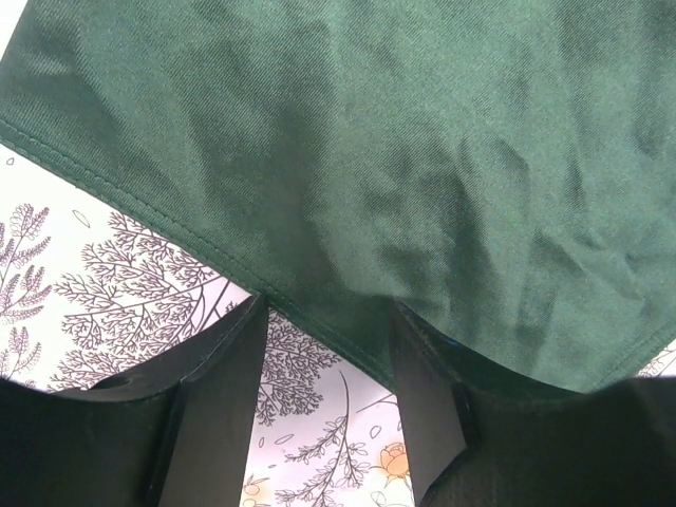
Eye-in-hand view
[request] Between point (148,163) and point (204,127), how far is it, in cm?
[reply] 2.2
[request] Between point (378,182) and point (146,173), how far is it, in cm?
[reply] 7.6
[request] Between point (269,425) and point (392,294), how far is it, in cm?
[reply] 7.7
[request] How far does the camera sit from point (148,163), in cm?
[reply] 13.2
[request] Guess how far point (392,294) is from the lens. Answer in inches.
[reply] 6.0
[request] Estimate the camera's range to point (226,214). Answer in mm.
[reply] 139
